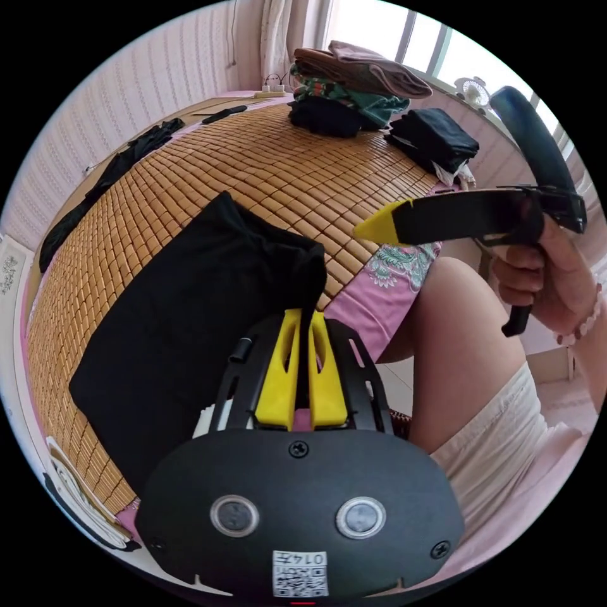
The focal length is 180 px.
| Euclidean distance pixel (448, 330) to pixel (176, 222) (cm) | 54.6 |
| pixel (210, 288) camera range (cm) | 22.4 |
| closer one (pixel (330, 310), pixel (176, 222)) | pixel (330, 310) |
| line length pixel (210, 288) to pixel (391, 195) (cm) | 42.1 |
| pixel (391, 195)/pixel (163, 264) farther from lens | pixel (391, 195) |
| depth at pixel (420, 296) (cm) | 30.6 |
